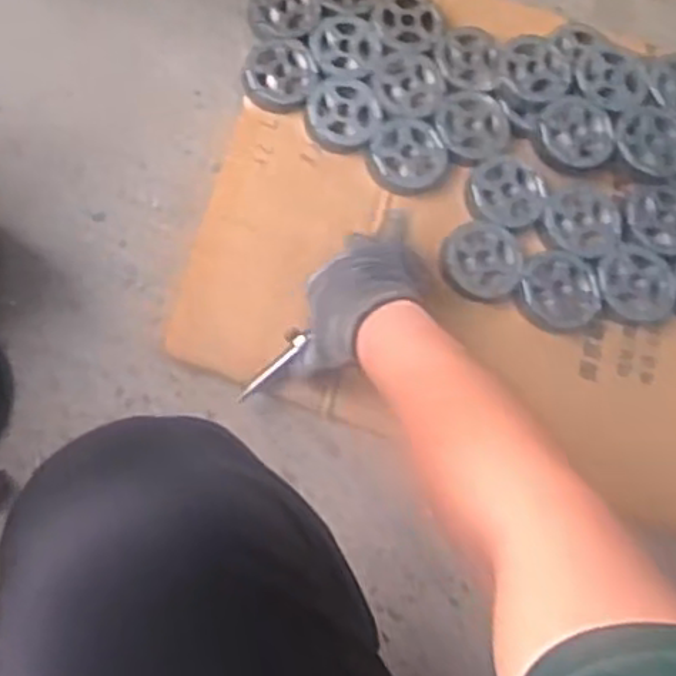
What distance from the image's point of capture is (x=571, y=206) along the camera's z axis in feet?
3.020

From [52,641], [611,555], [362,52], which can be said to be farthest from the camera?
[362,52]

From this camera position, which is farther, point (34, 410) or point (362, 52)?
point (362, 52)

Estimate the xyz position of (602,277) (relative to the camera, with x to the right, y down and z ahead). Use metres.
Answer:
(0.263, -0.069, 0.920)

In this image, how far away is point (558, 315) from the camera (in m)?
0.901

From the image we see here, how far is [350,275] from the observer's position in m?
0.753

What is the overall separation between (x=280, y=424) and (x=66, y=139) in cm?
37.2

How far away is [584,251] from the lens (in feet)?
3.021

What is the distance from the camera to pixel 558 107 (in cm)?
91.5

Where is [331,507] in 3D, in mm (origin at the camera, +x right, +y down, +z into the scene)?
(-12, 158, 869)

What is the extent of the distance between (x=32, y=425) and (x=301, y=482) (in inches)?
10.59

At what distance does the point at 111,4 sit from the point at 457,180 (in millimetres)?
431

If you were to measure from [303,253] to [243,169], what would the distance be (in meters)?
0.108

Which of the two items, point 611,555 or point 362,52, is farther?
point 362,52

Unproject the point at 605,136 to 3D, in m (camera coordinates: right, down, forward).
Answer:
(0.274, -0.215, 0.915)

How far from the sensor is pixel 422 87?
90.9 cm

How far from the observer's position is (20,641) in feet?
1.194

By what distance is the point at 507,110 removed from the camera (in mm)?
918

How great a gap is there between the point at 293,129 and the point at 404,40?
161 mm

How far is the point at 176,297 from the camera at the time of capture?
2.736 feet

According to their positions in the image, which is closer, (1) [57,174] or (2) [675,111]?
(1) [57,174]

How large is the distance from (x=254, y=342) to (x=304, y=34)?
341 mm

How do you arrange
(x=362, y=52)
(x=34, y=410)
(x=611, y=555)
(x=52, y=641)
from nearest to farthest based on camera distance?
1. (x=52, y=641)
2. (x=611, y=555)
3. (x=34, y=410)
4. (x=362, y=52)
